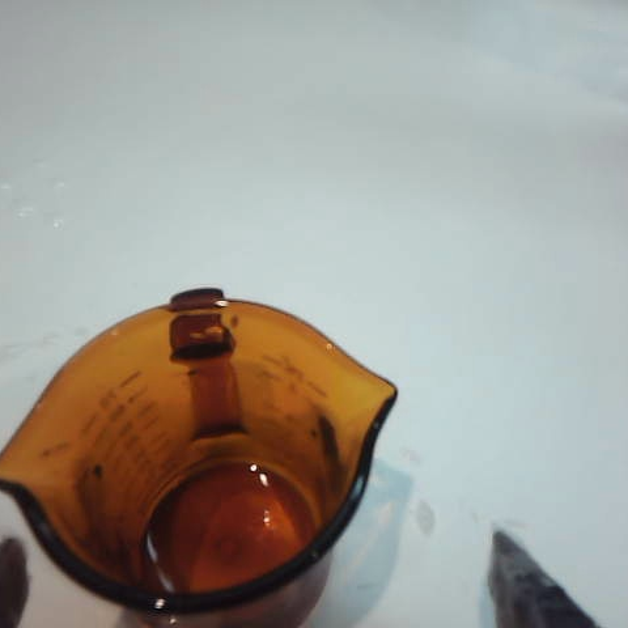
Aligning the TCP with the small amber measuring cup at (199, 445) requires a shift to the left.
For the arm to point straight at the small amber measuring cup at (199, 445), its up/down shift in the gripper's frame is 2.6 cm down.
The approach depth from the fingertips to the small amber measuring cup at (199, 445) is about 4.8 cm.
